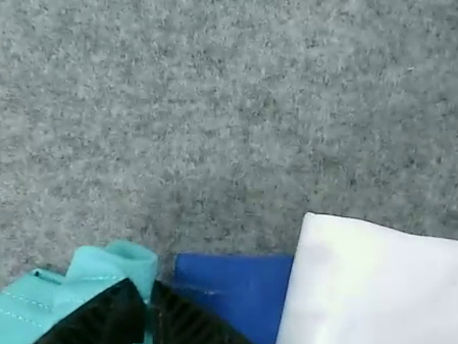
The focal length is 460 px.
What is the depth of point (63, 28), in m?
0.171
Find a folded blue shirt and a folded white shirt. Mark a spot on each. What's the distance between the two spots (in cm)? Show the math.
Folded blue shirt: pixel (231, 292), depth: about 16.7 cm
Folded white shirt: pixel (394, 340), depth: about 15.3 cm
Gap across the image: about 5.4 cm
Depth gap = 16.7 - 15.3 = 1.4 cm
Straight-line distance = sqrt(gap across the image^2 + depth gap^2) = sqrt(5.4^2 + 1.4^2) = 5.6 cm
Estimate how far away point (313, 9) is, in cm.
17.4
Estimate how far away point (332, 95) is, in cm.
17.6
